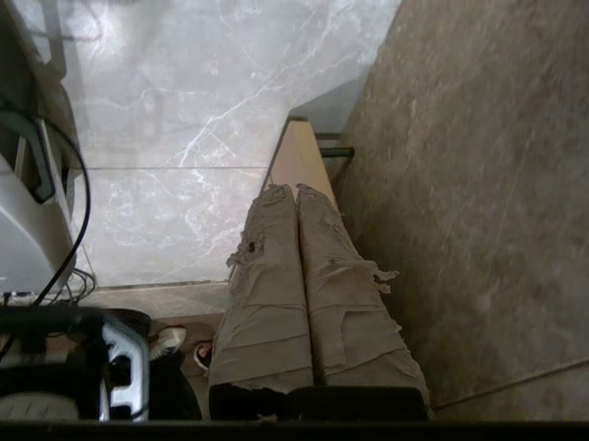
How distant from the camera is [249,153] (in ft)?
2.704

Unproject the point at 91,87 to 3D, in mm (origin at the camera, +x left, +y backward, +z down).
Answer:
(326, -610, -213)

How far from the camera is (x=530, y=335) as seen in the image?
1.370 ft

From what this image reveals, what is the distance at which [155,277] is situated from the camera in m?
1.217

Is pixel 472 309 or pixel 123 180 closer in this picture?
pixel 472 309

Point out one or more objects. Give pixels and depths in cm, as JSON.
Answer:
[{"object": "speckled stone wall", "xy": [510, 183], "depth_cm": 43.5}]

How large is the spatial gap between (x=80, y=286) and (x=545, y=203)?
3.957ft

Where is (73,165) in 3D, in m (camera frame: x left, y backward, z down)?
(0.427, -0.734, -0.108)

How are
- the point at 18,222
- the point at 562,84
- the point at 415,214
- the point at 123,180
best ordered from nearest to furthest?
the point at 562,84, the point at 18,222, the point at 415,214, the point at 123,180

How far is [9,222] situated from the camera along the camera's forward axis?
46.8 cm

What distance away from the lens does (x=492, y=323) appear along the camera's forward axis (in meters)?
0.462

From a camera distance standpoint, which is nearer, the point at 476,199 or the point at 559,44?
the point at 559,44

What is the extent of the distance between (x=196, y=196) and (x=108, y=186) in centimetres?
19.1

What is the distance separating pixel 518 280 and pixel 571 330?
66 millimetres

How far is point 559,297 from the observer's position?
1.266 ft

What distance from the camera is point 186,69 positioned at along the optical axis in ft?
2.037

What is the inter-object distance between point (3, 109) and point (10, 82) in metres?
0.117

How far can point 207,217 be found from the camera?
98.6 cm
